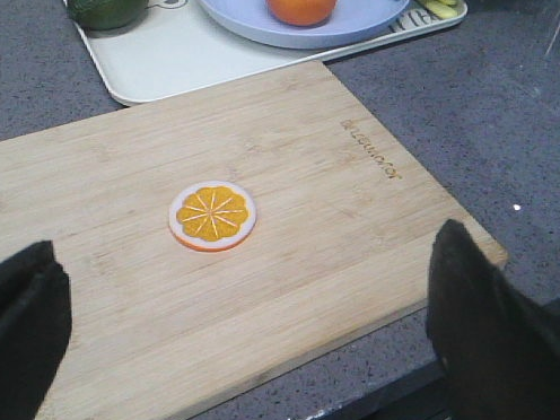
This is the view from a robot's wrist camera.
Which of point column 419, row 31 and point column 37, row 239 is the camera farther from? Answer in a sentence.
Looking at point column 419, row 31 and point column 37, row 239, the one further back is point column 419, row 31.

quick q: point column 92, row 312 under 0.48 meters from the cam? Write 1 for yes and 0 for no.
1

How far from point column 37, row 239 is point column 438, row 46 in metres? Answer in a sentence.
The 3D distance between point column 438, row 46 and point column 37, row 239 comes to 0.394 meters.

What depth does the camera see point column 438, row 46 at in metres? Answer in a sentence.
Measured from the camera, point column 438, row 46 is 0.526 meters away.

Point column 53, row 416 closer than point column 82, row 28? Write 1 for yes and 0 for no.
1

What's the distance to point column 403, row 77 from the camera position in metres? Answer in a sentence.
The depth of point column 403, row 77 is 0.492 meters.

Estimate the distance that separates point column 92, row 312 and point column 403, row 77. [metres] Answer in a sentence.
In the real scene, point column 92, row 312 and point column 403, row 77 are separated by 0.330 meters, point to point.

